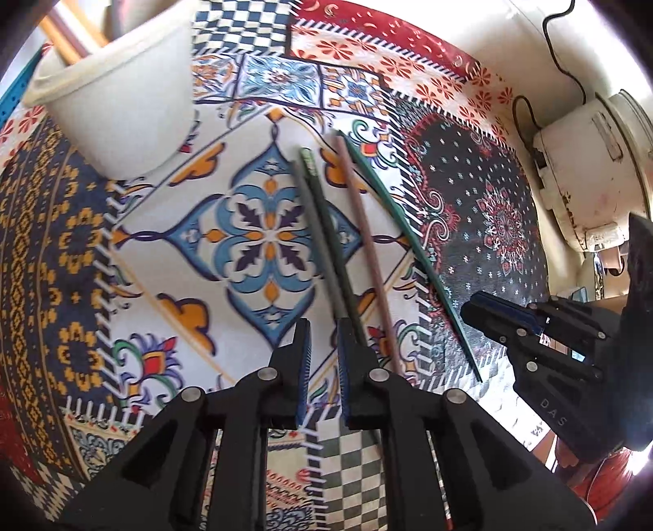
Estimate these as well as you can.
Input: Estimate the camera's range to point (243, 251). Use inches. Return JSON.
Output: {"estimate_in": 5}
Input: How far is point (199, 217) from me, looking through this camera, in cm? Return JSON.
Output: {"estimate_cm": 13}
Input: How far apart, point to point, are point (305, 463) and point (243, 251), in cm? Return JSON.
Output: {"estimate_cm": 14}
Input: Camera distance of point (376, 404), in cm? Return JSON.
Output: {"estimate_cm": 7}
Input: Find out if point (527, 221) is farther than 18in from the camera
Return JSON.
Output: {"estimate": false}
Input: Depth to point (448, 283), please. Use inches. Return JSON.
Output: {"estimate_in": 7}
